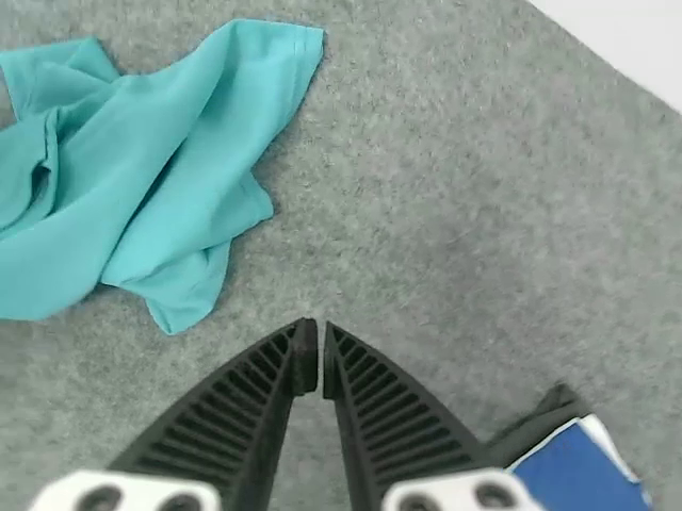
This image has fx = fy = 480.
(1) Range to the blue cloth at (580, 468)?
Solution: ~12.6 inches
(2) distance camera the teal shirt at (139, 191)
Solution: ~10.6 inches
(3) Guess how far the point at (514, 108) is from the lens.
Solution: ~14.8 inches
(4) distance from the teal shirt at (139, 191) to the blue cloth at (580, 468)?
Solution: ~12.9 inches
(5) Find the depth of the point at (531, 51).
Solution: ~15.1 inches
(6) Need depth of the point at (27, 458) from the camera.
Solution: ~10.4 inches
(7) what's the real distance the point at (504, 187) to the point at (347, 106)
Solution: ~5.3 inches
